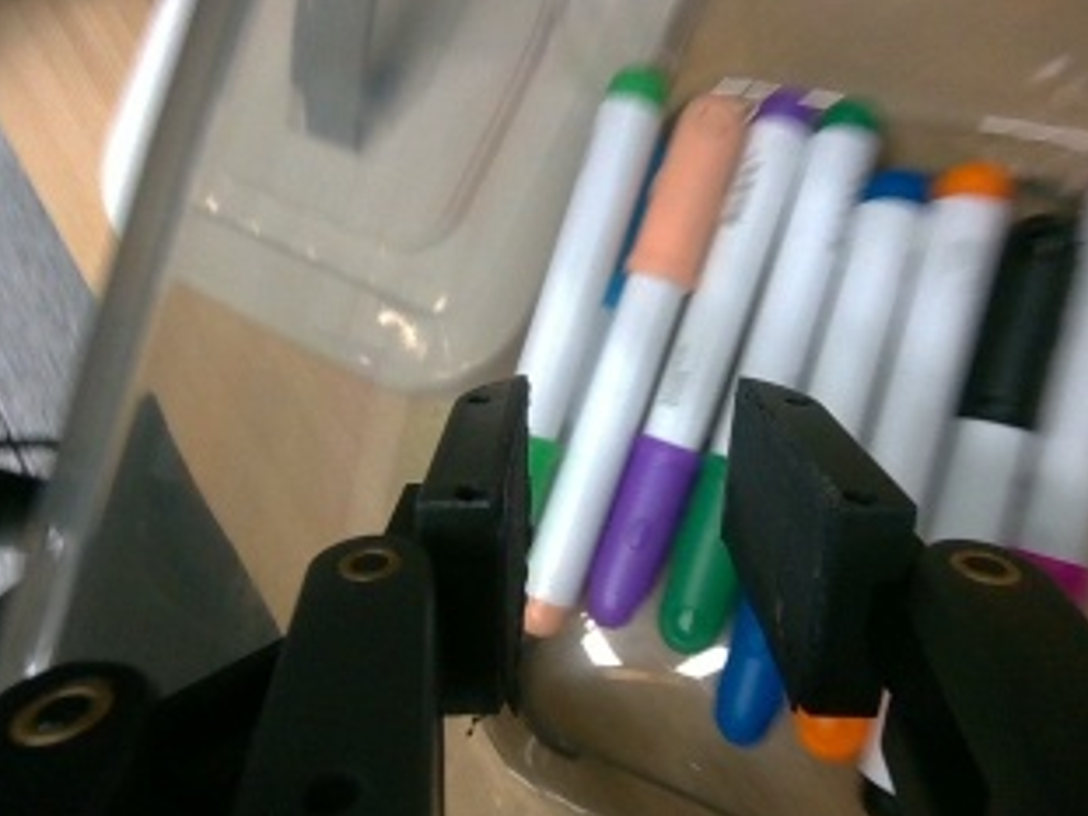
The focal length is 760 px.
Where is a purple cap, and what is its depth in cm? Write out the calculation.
Location: (662, 467)
Endpoints: (606, 623), (669, 445)
Span in the image = √((669 − 606)² + (623 − 445)²) = 189 px
True span ≈ 4.5 cm
Distance from the camera = focal length × true span ÷ span in the image = 760 × 4.5 ÷ 189 = 18.1 cm
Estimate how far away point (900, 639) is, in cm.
7.0
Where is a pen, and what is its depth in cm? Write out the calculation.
Location: (697, 169)
Endpoints: (539, 636), (721, 95)
Span in the image = √((721 − 539)² + (636 − 95)²) = 571 px
True span ≈ 13.5 cm
Distance from the camera = focal length × true span ÷ span in the image = 760 × 13.5 ÷ 571 = 18.0 cm
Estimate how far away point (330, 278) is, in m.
0.230
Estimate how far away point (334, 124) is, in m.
0.229
